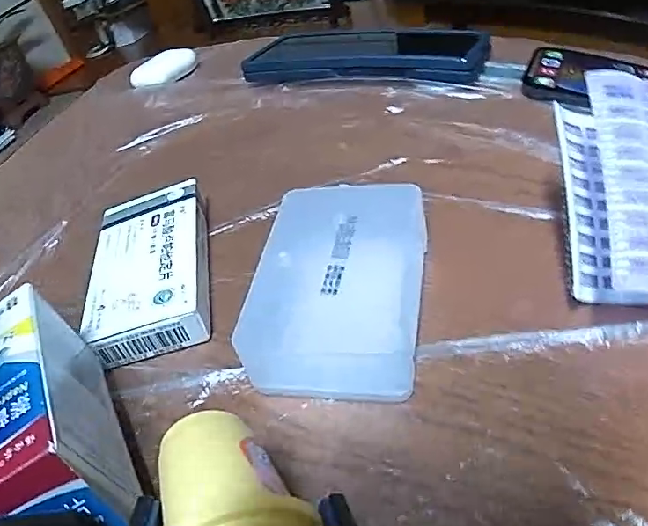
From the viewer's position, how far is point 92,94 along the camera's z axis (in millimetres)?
472

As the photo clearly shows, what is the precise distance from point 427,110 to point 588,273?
0.494 feet

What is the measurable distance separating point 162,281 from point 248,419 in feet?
0.221

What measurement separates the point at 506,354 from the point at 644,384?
0.158ft

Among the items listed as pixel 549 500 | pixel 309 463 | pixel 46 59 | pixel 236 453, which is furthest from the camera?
pixel 46 59

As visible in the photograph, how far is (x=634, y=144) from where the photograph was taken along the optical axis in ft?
0.480

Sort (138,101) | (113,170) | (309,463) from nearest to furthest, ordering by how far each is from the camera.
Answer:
(309,463) → (113,170) → (138,101)

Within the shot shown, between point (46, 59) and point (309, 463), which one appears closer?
point (309, 463)

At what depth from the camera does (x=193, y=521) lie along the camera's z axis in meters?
0.089

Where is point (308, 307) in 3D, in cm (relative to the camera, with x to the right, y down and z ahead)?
(-0.5, 1.4, 16.6)

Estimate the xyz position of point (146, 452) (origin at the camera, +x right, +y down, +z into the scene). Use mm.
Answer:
(-59, 63, 167)

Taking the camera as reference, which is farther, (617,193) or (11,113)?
(11,113)

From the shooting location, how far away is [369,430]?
15.8 cm

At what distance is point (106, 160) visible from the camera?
0.342 meters

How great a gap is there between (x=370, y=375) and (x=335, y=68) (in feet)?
0.773

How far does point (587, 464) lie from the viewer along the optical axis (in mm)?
134

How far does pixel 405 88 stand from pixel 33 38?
6.335ft

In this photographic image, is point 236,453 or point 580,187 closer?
point 236,453

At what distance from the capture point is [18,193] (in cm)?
35.3

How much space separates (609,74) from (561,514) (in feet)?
0.439

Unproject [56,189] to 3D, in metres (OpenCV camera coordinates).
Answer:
(-0.177, -0.057, 0.335)

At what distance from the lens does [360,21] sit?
1345mm

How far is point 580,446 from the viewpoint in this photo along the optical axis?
5.47 inches
